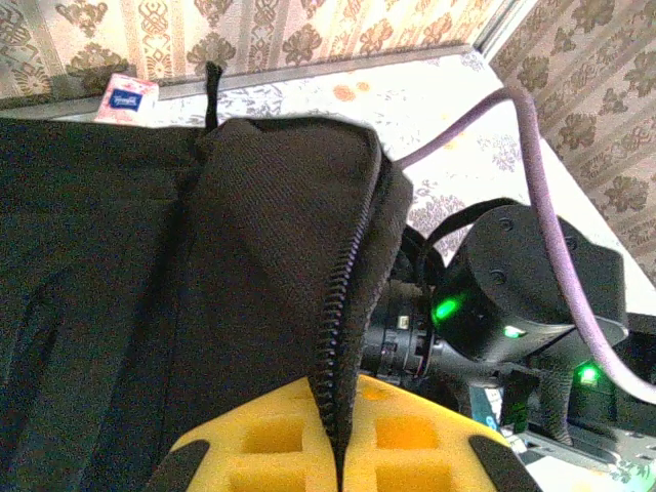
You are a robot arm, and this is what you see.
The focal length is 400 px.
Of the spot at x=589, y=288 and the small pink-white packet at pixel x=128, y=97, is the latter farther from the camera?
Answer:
yes
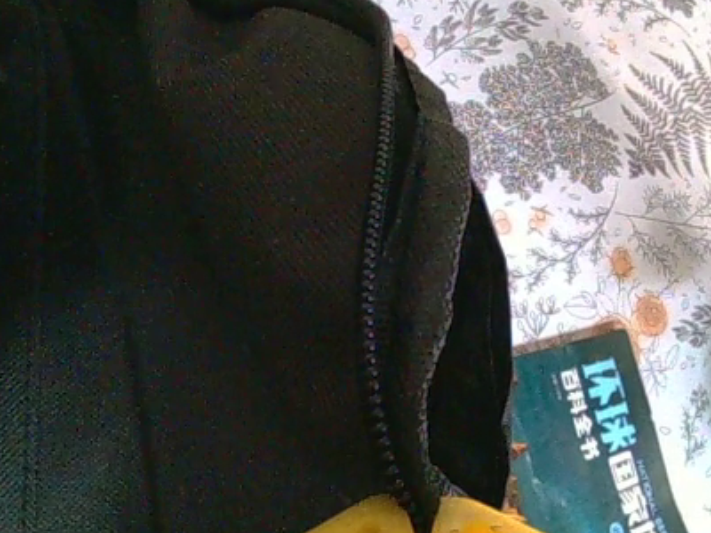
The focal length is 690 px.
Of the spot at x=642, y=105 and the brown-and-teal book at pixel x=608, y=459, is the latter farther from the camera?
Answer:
no
